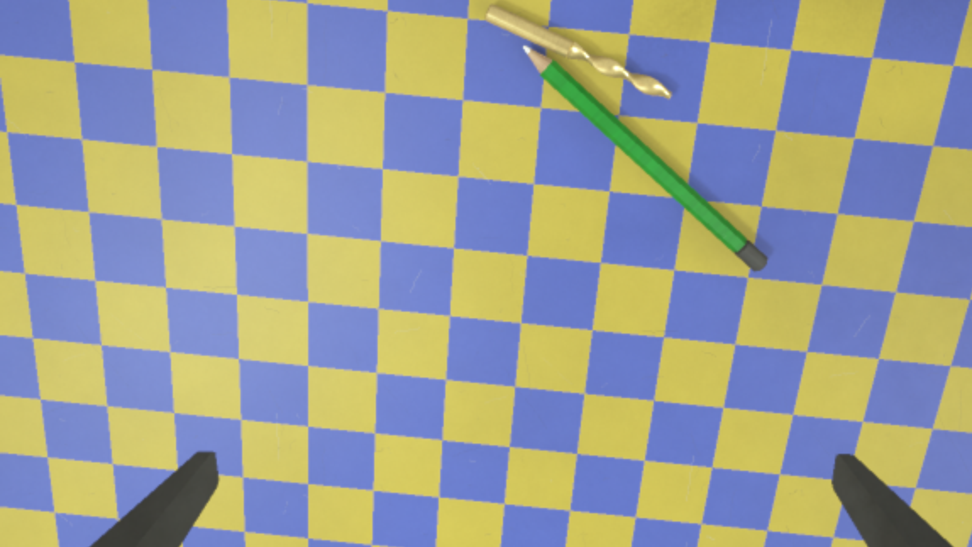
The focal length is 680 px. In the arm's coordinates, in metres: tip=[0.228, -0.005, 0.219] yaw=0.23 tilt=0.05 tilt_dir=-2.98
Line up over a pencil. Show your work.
Pencil: at (647, 160)
Going straight down, the gripper lands at: (548, 232)
Gap right in the picture ≈ 0.034 m
Gap up in the picture ≈ 0.029 m
Picture right, in the arm's axes = (cos(yaw), sin(yaw)) = (cos(0.23), sin(0.23)) = (0.974, 0.228)
Picture up, in the arm's axes = (-sin(yaw), cos(yaw)) = (-0.228, 0.974)
Move = gap right × picture right + gap up × picture up = 0.034 × (0.974, 0.228) + 0.029 × (-0.228, 0.974) = (0.027, 0.036) m
New position = tip + move = (0.228, -0.005) + (0.027, 0.036) = (0.255, 0.031) m
Length of the move = √(0.027² + 0.036²) = 0.045 m
Lined up already (within 0.02 m)? 0.045 ≥ 0.02, so no
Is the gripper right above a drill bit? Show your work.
Drill bit: at (571, 49)
Going straight down, the gripper lands at: (548, 232)
Gap right in the picture ≈ 0.007 m
Gap up in the picture ≈ 0.066 m
Picture right, in the arm's axes = (cos(yaw), sin(yaw)) = (cos(0.23), sin(0.23)) = (0.974, 0.228)
Picture up, in the arm's axes = (-sin(yaw), cos(yaw)) = (-0.228, 0.974)
Move = gap right × picture right + gap up × picture up = 0.007 × (0.974, 0.228) + 0.066 × (-0.228, 0.974) = (-0.008, 0.066) m
New position = tip + move = (0.228, -0.005) + (-0.008, 0.066) = (0.220, 0.061) m
Length of the move = √((-0.008)² + 0.066²) = 0.066 m
Lined up (within 0.02 m)? 0.066 ≥ 0.02, so no
